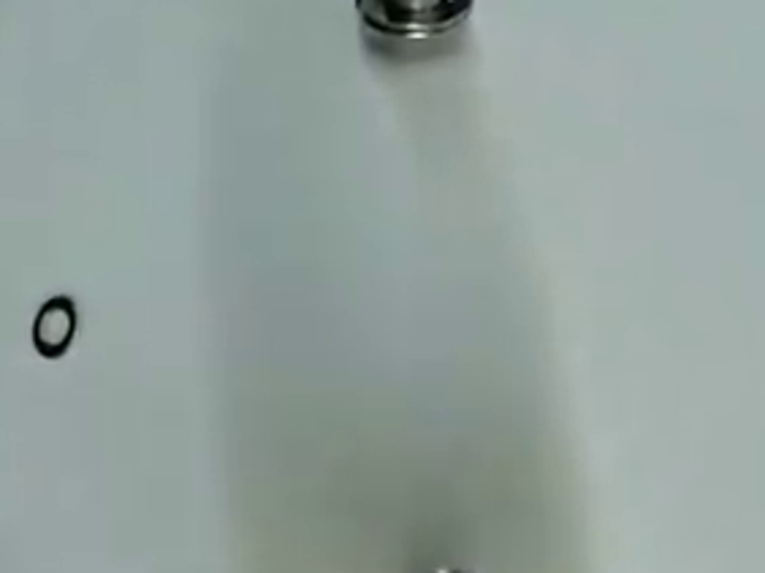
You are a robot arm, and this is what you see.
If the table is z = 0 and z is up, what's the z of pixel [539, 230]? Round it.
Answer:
0 cm
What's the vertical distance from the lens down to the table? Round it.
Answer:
14 cm
